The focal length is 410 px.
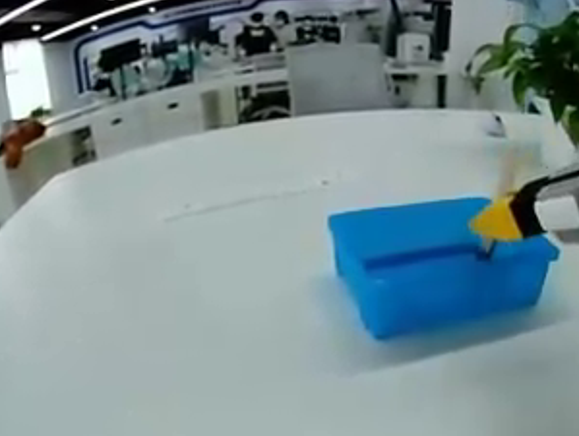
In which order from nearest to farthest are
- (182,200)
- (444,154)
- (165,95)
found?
(182,200) → (444,154) → (165,95)

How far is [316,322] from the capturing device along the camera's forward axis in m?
0.315

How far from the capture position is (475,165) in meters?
0.631

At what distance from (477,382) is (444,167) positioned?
17.70 inches

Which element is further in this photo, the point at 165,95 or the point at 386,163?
the point at 165,95

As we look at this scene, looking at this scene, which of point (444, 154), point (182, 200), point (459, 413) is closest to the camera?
point (459, 413)

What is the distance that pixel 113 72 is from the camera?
446.0cm

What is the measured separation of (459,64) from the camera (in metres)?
2.938

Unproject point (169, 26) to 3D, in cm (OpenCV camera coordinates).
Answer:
(-162.2, -250.7, 471.7)

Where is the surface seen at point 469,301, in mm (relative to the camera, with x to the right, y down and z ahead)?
(136, 60, 284)

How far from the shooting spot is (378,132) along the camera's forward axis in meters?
0.852

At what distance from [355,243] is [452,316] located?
0.115 meters

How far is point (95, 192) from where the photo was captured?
76.7cm

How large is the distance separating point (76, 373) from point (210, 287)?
149mm

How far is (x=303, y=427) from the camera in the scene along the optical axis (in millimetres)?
225

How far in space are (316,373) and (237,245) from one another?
21.7 cm

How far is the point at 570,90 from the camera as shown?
52.7cm

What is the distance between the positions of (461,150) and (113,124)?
2305 mm

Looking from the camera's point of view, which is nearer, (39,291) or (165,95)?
(39,291)

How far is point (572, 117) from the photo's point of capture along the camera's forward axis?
534mm

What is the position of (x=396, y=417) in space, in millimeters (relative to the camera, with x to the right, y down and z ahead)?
(62, 120, 219)

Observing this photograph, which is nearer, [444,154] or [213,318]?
[213,318]

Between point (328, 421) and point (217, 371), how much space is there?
0.311 ft
